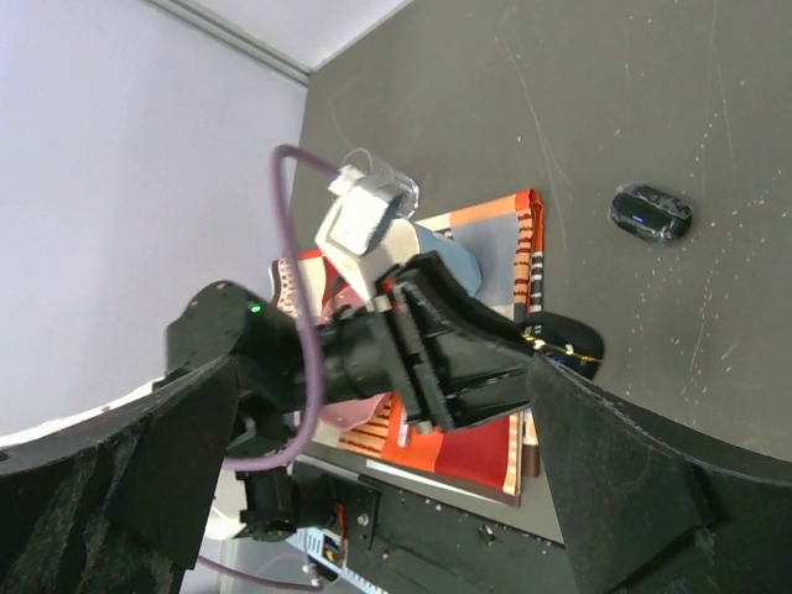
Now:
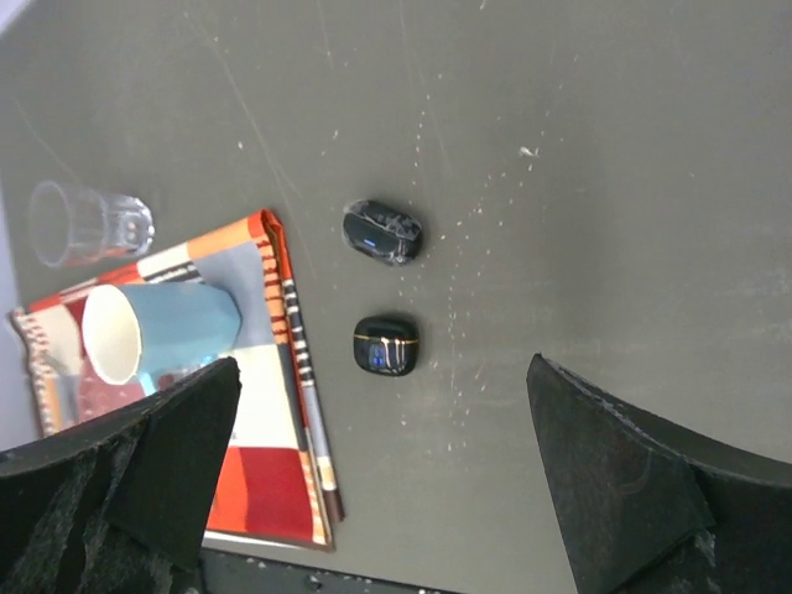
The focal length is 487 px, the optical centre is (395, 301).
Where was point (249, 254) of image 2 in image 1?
[508, 225]
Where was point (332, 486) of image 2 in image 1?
[533, 442]
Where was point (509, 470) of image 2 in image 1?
hidden
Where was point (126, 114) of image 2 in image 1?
[420, 113]
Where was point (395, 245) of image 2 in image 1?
[665, 222]
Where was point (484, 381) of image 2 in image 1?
[731, 363]
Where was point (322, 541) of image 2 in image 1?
[512, 492]
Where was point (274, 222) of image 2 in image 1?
[537, 201]
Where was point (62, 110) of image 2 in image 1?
[365, 110]
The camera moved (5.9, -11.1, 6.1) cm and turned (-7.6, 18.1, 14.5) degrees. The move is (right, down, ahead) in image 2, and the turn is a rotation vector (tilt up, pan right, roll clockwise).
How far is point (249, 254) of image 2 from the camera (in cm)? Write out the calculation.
Same point in image 1: (508, 225)
Lens distortion: small
Corrected for the turn = (508, 225) rotated by (7.6, -18.1, -14.5) degrees = (323, 152)
Shift in y = 152 - 254 = -102 px
Pixels from centre = 152 - 301 = -149 px
Depth = (focal length * move down - pixels from centre * move ahead) / shift = (487 * (-11.1) - (-149) * 6.1) / (-102) = (-5405.7 - (-908.9)) / (-102) = -4496.8 / (-102) = 44.1 cm
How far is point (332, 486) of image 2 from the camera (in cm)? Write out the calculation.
Same point in image 1: (533, 442)
Lens distortion: small
Corrected for the turn = (533, 442) rotated by (7.6, -18.1, -14.5) degrees = (396, 352)
Shift in y = 352 - 486 = -134 px
Pixels from centre = 352 - 301 = 51 px
Depth = (focal length * move down - pixels from centre * move ahead) / shift = (487 * (-11.1) - 51 * 6.1) / (-134) = (-5405.7 - 311.1) / (-134) = -5716.8 / (-134) = 42.7 cm
